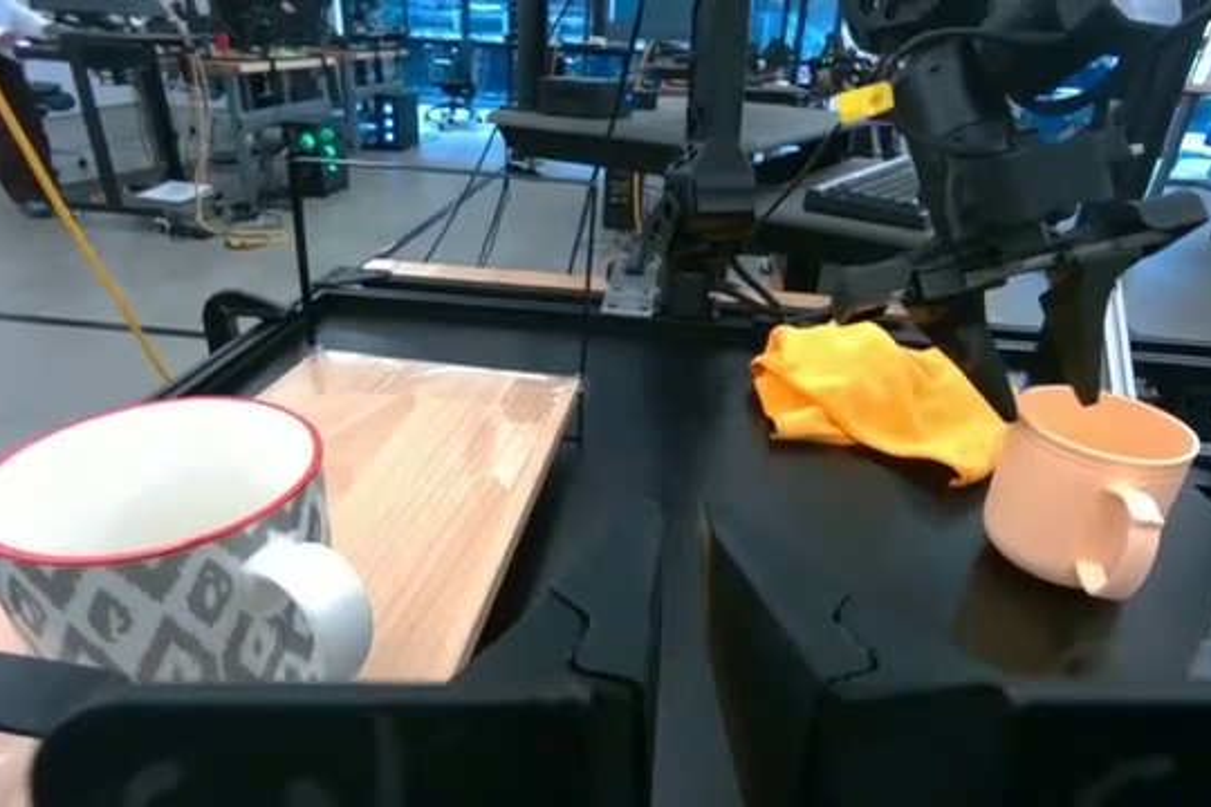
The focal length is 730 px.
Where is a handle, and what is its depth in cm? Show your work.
Position in the image: (301, 572)
Opposite edges: (260, 550), (368, 648)
Size in the image = √((368 - 260)² + (648 - 550)²) = 146 px
Real size ≈ 3.7 cm
Distance from the camera = focal length × real size / size in the image = 730 × 3.7 / 146 = 18.5 cm
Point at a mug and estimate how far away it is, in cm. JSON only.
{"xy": [146, 518], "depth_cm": 20.1}
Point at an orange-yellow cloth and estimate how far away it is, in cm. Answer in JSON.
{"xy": [855, 391], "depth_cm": 52.5}
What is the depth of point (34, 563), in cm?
15.8
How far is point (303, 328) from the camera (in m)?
0.63
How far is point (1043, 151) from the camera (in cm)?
34.2
